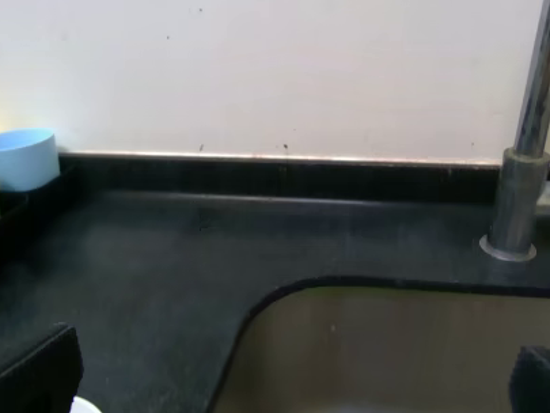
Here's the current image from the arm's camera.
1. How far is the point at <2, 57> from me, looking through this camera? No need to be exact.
about 52 centimetres
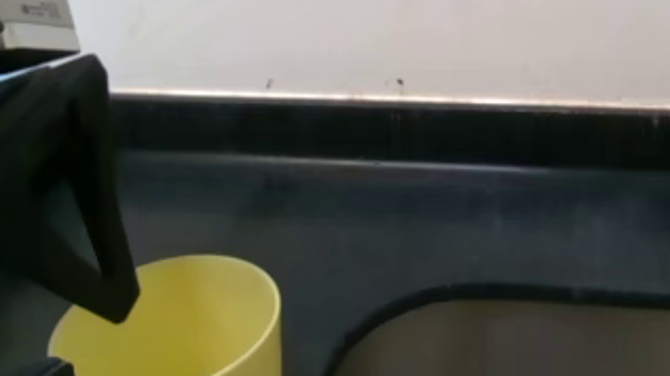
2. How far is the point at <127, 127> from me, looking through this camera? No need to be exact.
about 56 centimetres
